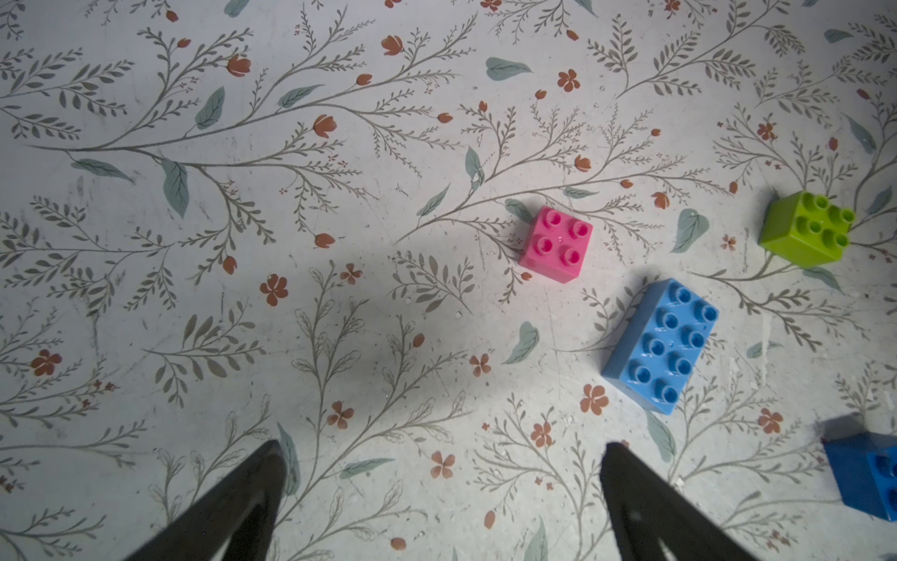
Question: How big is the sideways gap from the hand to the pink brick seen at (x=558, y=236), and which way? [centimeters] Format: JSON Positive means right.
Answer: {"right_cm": 6.3}

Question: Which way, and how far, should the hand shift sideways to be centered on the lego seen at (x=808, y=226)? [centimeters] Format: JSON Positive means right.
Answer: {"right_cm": 20.8}

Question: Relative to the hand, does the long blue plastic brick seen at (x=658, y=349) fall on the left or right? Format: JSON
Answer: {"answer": "right"}

